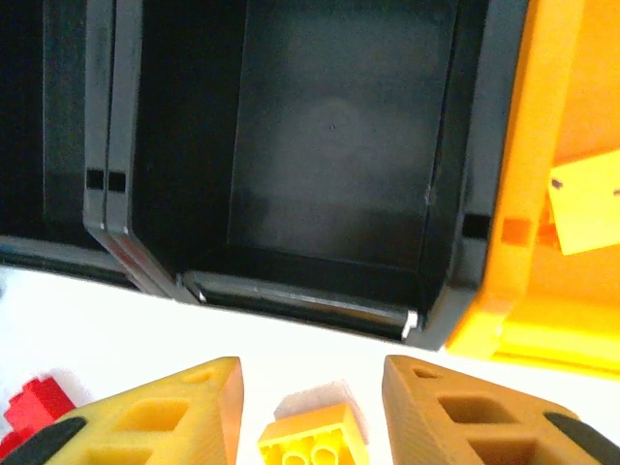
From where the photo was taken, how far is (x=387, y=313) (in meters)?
0.144

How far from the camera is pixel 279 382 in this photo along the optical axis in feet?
0.681

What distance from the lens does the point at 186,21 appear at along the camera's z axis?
139 millimetres

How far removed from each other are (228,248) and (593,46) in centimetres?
18.3

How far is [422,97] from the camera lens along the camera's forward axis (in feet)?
0.558

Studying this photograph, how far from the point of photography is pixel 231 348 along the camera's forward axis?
21.2cm

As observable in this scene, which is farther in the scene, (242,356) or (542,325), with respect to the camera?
(242,356)

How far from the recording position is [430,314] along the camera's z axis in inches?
4.93

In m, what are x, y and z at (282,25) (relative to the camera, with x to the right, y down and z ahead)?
(-0.011, -0.100, 0.181)

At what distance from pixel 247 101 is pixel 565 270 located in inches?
6.58

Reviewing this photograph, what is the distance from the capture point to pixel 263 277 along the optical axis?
6.26 inches

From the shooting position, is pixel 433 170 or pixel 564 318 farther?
pixel 433 170

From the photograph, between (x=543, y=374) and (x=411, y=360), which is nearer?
(x=411, y=360)

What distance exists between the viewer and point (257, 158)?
191 millimetres

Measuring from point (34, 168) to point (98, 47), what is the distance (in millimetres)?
133

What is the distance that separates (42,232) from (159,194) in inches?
4.02

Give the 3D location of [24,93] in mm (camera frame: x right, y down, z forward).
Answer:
(-153, -76, 205)

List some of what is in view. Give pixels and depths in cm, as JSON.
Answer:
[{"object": "yellow lego", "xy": [310, 441], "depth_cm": 18.6}, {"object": "yellow-orange bin", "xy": [514, 145], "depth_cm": 9.7}]
